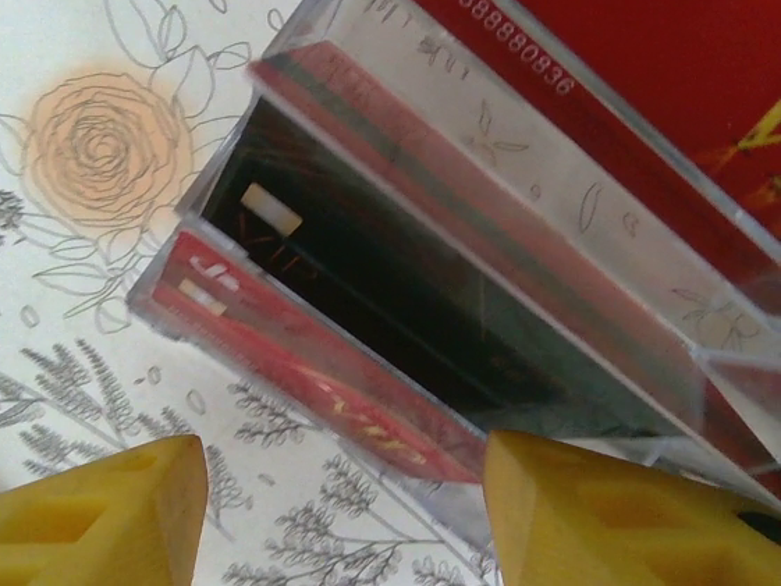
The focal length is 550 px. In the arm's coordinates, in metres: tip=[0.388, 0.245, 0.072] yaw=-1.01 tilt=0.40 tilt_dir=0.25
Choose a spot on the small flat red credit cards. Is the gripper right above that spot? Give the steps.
Small flat red credit cards: at (308, 370)
Where the gripper would land: (327, 400)
Gap right in the image ~ -0.004 m
Gap up in the image ~ 0.007 m
Image right, in the arm's axes = (cos(yaw), sin(yaw)) = (cos(-1.01), sin(-1.01)) = (0.532, -0.847)
Image up, in the arm's axes = (-sin(yaw), cos(yaw)) = (0.847, 0.532)
Move = gap right * image right + gap up * image up = -0.004 * (0.532, -0.847) + 0.007 * (0.847, 0.532) = (0.004, 0.007) m
Goal = tip + move = (0.388, 0.245) + (0.004, 0.007) = (0.392, 0.252) m
Length of the move = sqrt(0.004**2 + 0.007**2) = 0.008 m
Lined up (within 0.02 m)? 0.008 < 0.02, so yes
